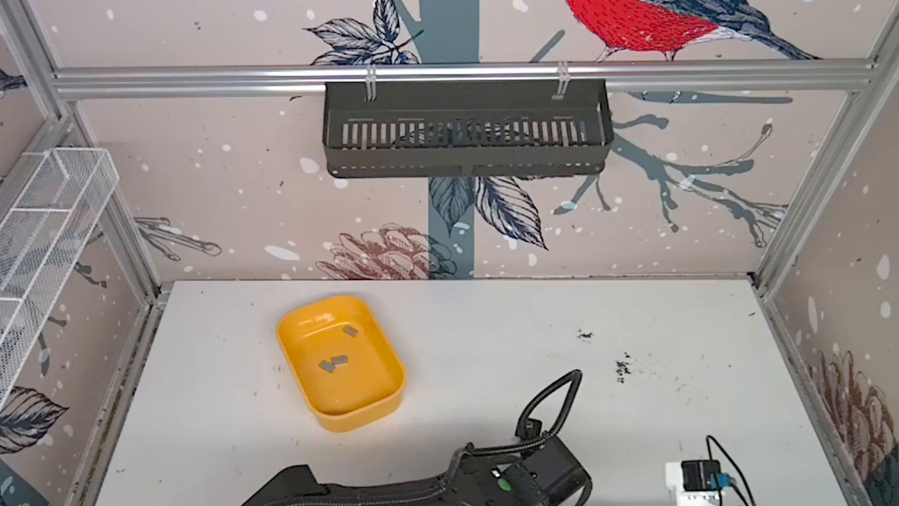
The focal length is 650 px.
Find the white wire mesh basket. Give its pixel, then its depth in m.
(2, 275), 0.813 m
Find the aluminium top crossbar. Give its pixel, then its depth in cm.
(61, 72), 93.8 cm
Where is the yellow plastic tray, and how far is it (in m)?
(349, 374), 1.102 m
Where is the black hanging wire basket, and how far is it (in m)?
(402, 128), 1.080 m
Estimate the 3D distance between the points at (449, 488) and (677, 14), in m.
0.746
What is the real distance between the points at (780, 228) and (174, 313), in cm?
112.8
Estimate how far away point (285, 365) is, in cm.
105.3
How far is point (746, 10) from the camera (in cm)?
89.7
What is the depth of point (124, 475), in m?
0.985
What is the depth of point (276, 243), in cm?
120.9
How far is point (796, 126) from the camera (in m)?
1.027
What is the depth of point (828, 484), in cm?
97.6
